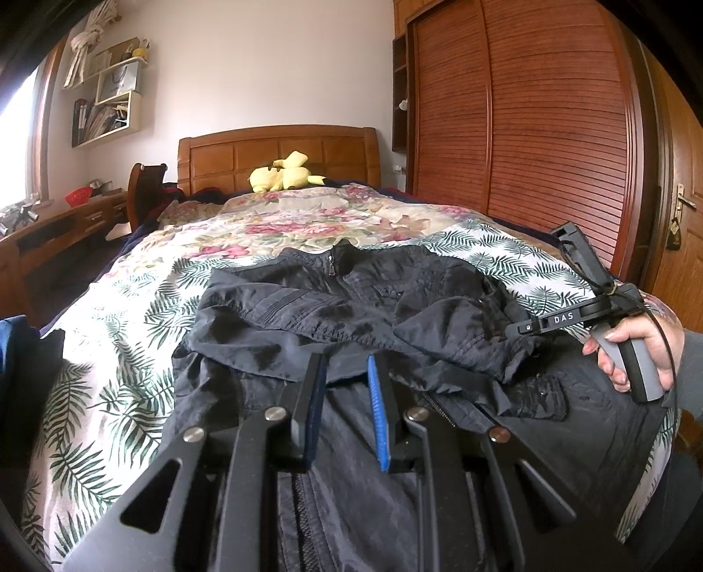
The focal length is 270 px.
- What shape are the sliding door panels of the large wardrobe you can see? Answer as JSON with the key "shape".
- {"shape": "rectangular"}
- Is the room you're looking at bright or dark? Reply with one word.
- Bright
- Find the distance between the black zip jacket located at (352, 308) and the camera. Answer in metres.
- About 0.38 m from the camera.
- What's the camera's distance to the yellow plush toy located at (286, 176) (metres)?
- The yellow plush toy located at (286, 176) sits about 1.53 m away.
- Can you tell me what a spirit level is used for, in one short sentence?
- A spirit level is used to check whether a surface is perfectly horizontal or vertical.
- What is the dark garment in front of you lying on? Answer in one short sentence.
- It is lying on the bed, on top of the leaf-patterned bedding.
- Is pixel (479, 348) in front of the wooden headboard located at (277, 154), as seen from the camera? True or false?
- True.
